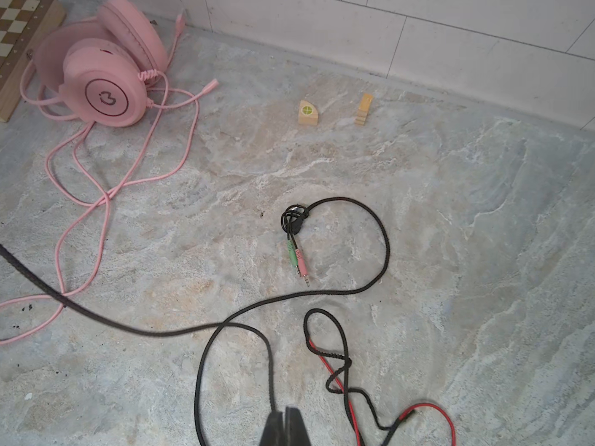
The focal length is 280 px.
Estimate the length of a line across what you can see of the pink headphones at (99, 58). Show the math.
Physical size ≈ 20.5 cm
Edges: (35, 50), (167, 68)
Size in pixels = √((167 − 35)² + (68 − 50)²) = 133 px
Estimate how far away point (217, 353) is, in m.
0.344
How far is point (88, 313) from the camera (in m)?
0.340
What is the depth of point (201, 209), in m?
0.402
